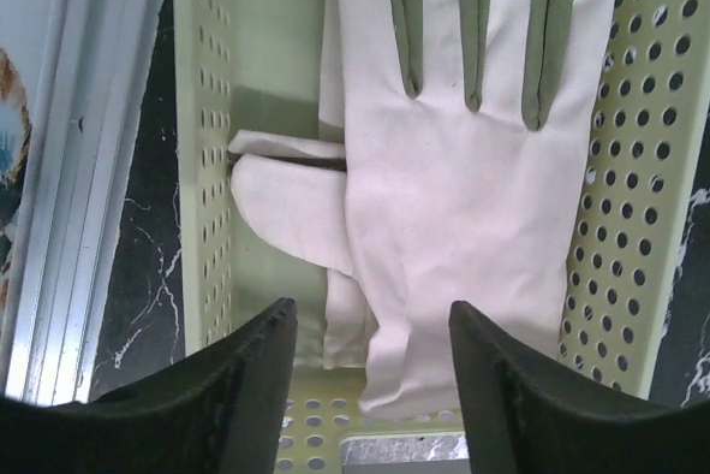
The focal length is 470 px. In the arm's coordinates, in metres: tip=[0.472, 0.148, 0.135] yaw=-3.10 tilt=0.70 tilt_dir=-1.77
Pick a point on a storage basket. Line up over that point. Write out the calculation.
Storage basket: at (249, 12)
Going straight down, the gripper lands at: (340, 253)
Error right in the picture ≈ -0.040 m
Error up in the picture ≈ 0.119 m
Picture right, in the arm's axes = (cos(yaw), sin(yaw)) = (cos(-3.10), sin(-3.10)) = (-0.999, -0.042)
Picture up, in the arm's axes = (-sin(yaw), cos(yaw)) = (0.042, -0.999)
Move = error right · picture right + error up · picture up = -0.040 · (-0.999, -0.042) + 0.119 · (0.042, -0.999) = (0.045, -0.117) m
Target = tip + move = (0.472, 0.148) + (0.045, -0.117) = (0.517, 0.031) m
Distance to move = √(0.045² + (-0.117)²) = 0.125 m
Lined up to begin with (within 0.02 m)? 0.125 ≥ 0.02, so no
